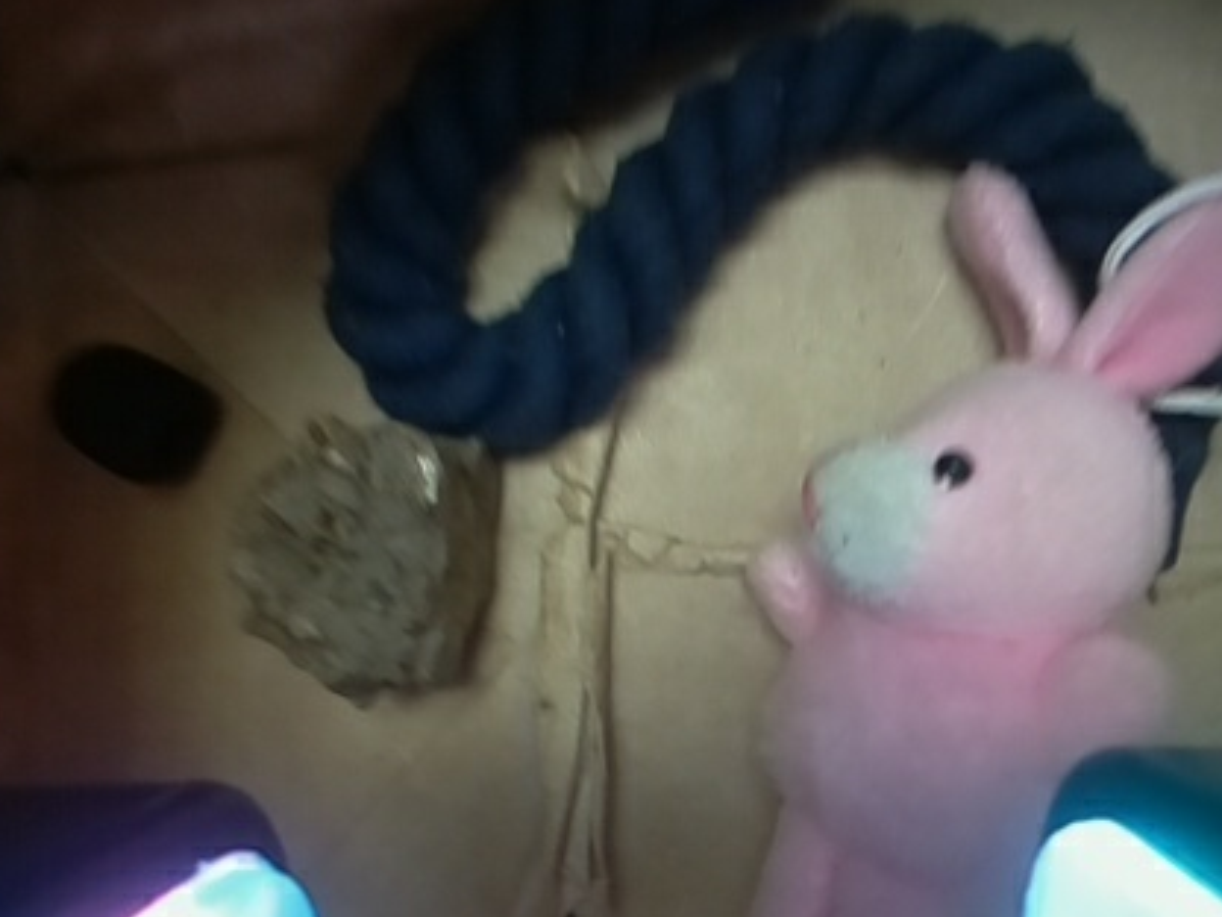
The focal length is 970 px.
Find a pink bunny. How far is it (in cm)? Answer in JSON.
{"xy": [970, 642], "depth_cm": 10.3}
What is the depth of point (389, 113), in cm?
12.4
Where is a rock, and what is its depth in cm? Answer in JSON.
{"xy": [356, 559], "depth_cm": 11.4}
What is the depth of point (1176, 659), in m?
0.129
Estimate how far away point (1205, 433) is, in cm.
11.6
